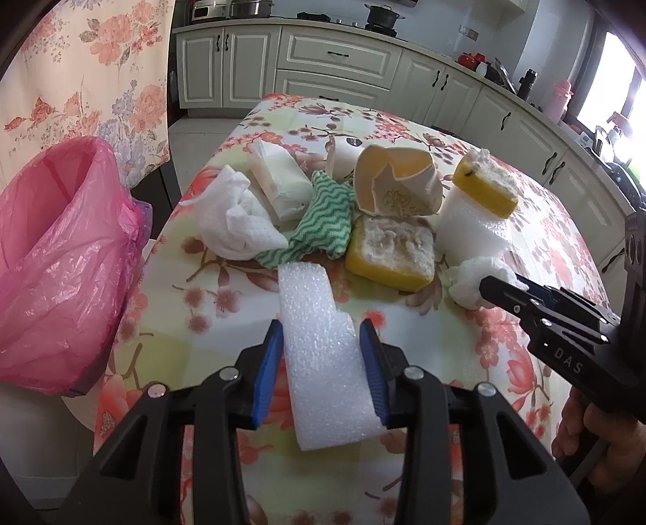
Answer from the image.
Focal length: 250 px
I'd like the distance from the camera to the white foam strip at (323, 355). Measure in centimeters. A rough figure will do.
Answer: 11 cm.
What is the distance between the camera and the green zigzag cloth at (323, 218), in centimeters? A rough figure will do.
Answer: The camera is 17 cm from the green zigzag cloth at (323, 218).
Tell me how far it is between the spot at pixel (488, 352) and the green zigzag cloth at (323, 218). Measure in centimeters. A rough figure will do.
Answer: Around 17 cm, point to point.
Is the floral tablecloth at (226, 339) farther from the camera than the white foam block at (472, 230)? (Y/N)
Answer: N
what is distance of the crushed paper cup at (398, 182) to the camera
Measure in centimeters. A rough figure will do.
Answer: Its depth is about 17 cm.
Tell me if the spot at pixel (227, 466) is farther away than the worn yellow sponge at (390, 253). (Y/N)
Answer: N
